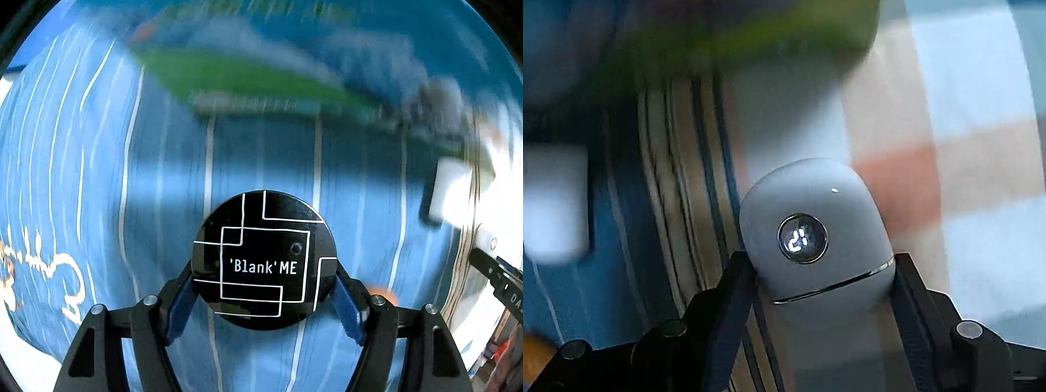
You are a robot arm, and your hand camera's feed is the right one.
How wide must the gripper open to fit around the rounded case at column 815, row 234? Report lengths in inches. Answer: 1.6 inches or so.
How far is the rounded case at column 815, row 234 from me, looking through this camera? Report lengths in inches. Answer: Somewhere near 4.0 inches.
